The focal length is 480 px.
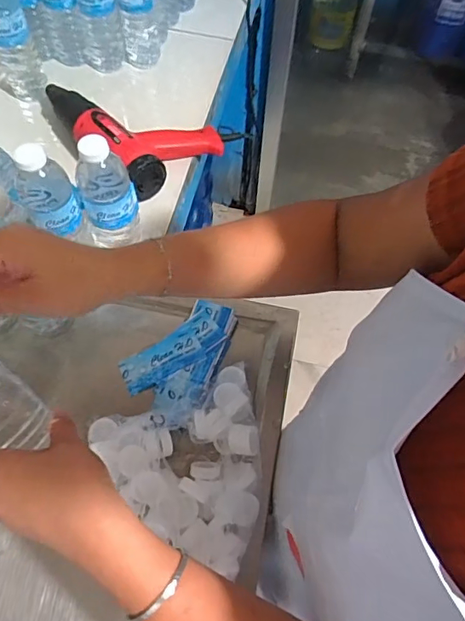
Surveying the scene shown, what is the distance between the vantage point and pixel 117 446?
1.636 ft

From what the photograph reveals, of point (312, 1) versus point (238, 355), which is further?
point (312, 1)

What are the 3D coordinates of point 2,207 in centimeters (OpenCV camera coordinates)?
(-20.6, -9.2, 43.4)

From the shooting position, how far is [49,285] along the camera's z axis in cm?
33.1

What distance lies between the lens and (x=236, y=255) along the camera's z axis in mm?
406

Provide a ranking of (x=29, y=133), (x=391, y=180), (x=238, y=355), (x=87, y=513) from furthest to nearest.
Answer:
(x=391, y=180) → (x=29, y=133) → (x=238, y=355) → (x=87, y=513)

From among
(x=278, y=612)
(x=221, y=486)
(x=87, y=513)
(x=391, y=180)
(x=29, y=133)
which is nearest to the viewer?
(x=87, y=513)

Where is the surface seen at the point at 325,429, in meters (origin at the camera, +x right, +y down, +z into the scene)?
(0.074, 0.094, 0.380)

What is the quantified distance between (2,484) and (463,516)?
0.932 ft

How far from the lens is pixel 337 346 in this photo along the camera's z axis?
1.525 metres

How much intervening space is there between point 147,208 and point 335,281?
362 millimetres

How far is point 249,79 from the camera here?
1.274 meters

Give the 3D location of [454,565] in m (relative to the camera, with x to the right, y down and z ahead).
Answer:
(0.106, 0.122, 0.229)

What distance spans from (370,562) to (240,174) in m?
1.545

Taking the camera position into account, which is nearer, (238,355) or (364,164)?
(238,355)

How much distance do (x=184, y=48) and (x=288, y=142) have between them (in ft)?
3.721

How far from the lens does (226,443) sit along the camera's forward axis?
51.7 cm

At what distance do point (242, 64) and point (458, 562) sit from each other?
1293 millimetres

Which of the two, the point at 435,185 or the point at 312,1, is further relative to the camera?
the point at 312,1

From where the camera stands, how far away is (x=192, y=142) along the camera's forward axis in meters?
0.758

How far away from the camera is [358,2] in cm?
211.6

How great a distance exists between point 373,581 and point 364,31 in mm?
2384

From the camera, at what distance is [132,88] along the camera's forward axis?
0.881m
